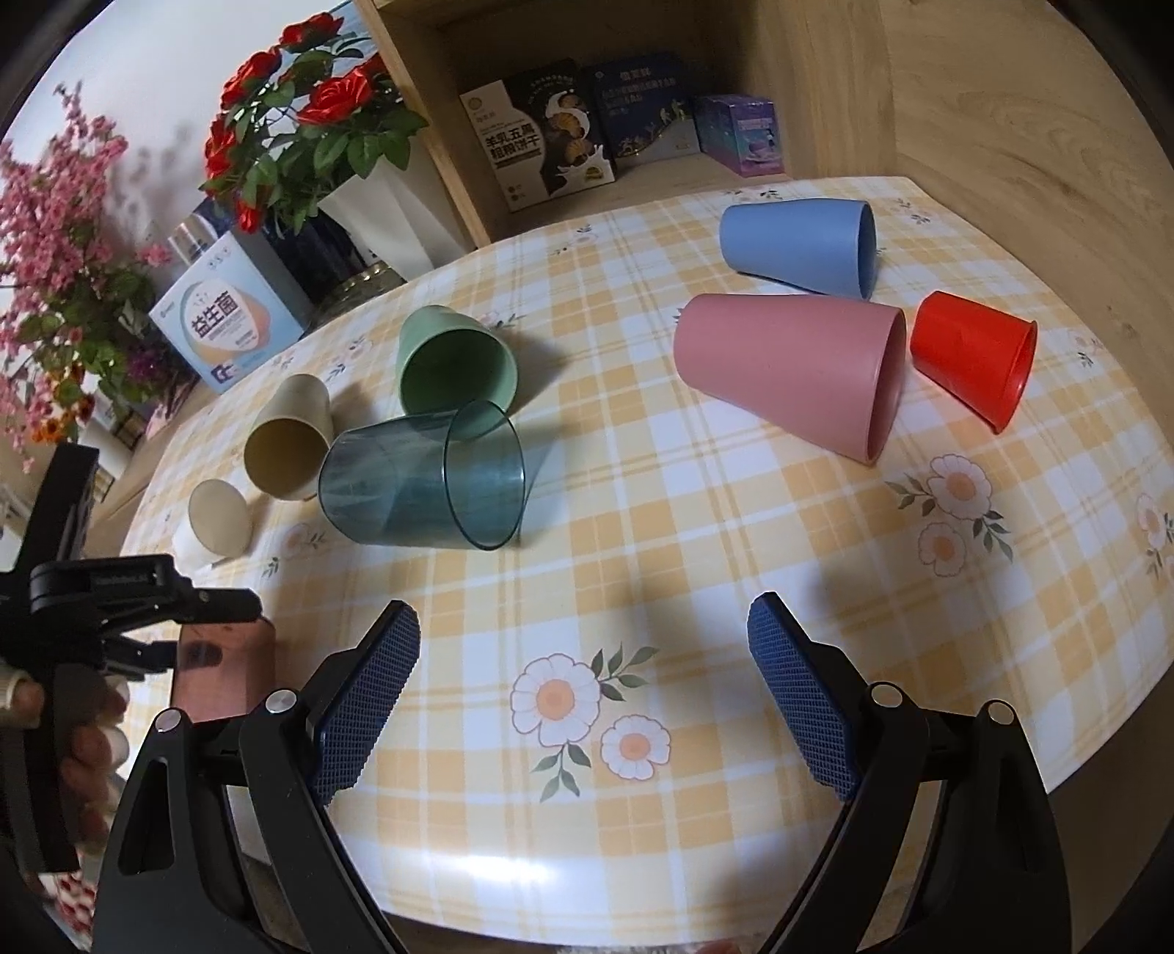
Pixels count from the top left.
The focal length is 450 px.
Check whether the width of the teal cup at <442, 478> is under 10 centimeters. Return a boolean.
True
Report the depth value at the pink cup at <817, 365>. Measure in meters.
I'd say 0.159 meters.
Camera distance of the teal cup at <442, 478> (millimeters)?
The depth is 178 millimeters.
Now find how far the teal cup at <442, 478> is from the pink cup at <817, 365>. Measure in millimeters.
The distance is about 158 millimeters.
